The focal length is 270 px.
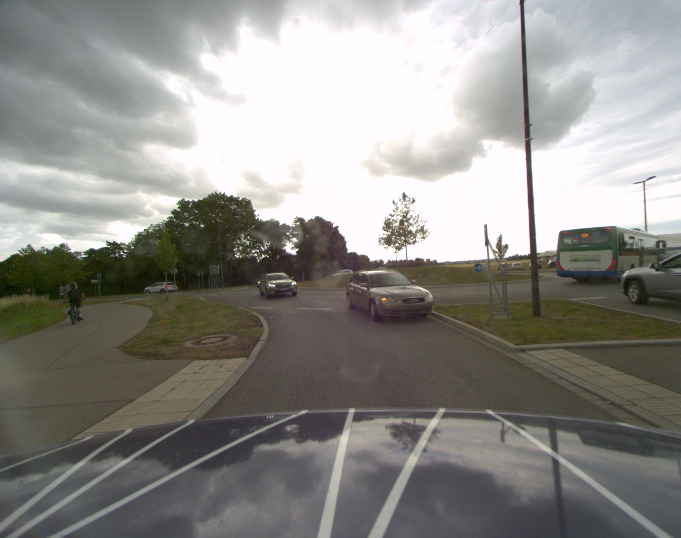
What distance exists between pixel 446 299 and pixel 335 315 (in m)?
5.23

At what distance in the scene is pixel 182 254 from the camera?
41.3 meters

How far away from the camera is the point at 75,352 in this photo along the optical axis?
6.66m

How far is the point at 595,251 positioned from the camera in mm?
12903

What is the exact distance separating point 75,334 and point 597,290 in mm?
20680

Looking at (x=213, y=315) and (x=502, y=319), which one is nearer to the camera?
(x=502, y=319)

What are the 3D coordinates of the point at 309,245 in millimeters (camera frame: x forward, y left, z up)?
(52460, 5957, 4529)

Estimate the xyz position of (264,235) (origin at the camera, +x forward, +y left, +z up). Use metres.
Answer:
(53.24, 14.73, 6.51)

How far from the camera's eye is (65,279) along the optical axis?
27.6m

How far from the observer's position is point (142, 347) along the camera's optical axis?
262 inches

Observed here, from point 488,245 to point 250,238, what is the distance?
52.4 metres

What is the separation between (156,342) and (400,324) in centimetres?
640

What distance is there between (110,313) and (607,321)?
2106 centimetres

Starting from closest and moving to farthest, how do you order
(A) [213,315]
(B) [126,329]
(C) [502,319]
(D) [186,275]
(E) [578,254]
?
1. (C) [502,319]
2. (B) [126,329]
3. (A) [213,315]
4. (E) [578,254]
5. (D) [186,275]

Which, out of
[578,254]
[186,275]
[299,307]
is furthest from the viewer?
[186,275]

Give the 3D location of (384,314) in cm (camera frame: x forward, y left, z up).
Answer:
(721, -122, -125)

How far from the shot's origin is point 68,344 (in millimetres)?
7633

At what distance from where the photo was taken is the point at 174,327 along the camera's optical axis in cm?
893

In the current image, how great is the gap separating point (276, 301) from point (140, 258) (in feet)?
174

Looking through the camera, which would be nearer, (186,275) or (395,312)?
(395,312)

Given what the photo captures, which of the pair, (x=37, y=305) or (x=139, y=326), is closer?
(x=139, y=326)

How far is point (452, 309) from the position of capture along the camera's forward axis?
8616mm

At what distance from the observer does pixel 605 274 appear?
12.5m
